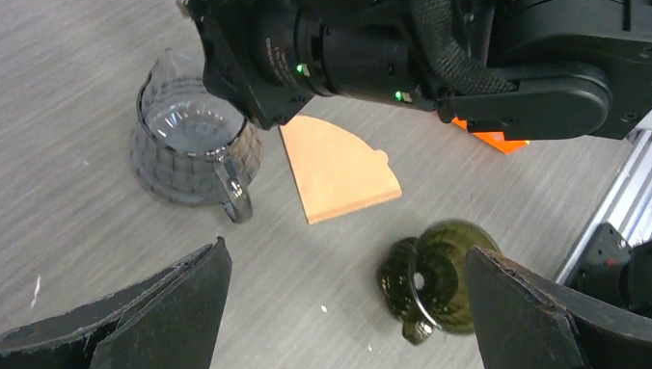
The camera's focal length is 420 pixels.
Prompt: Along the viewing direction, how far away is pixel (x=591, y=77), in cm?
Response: 13.8 cm

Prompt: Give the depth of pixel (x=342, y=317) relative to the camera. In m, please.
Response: 0.410 m

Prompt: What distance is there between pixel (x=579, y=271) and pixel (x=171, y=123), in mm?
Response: 499 mm

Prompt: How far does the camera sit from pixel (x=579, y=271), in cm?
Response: 50.2 cm

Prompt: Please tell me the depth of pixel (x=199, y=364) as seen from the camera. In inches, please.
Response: 4.7 in

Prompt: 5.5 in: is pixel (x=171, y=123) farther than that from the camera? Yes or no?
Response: Yes

